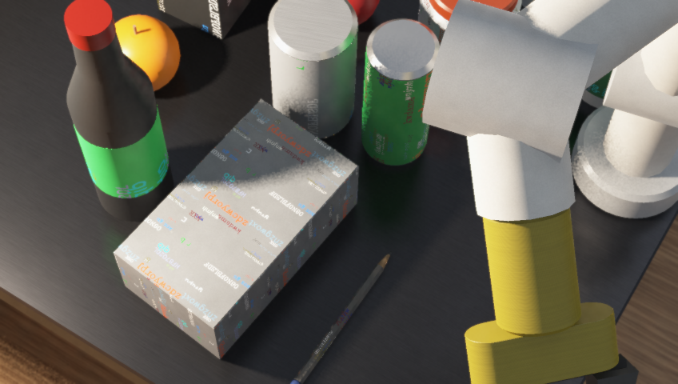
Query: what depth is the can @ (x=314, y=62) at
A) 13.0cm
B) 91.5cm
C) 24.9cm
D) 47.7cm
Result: B
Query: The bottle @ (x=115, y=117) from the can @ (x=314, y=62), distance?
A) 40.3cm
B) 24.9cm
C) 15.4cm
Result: C
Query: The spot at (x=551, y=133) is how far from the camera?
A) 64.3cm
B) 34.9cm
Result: A
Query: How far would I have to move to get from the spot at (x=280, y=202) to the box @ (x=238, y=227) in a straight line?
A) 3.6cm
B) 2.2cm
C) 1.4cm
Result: A
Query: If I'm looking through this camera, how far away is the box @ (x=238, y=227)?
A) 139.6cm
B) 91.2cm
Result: B
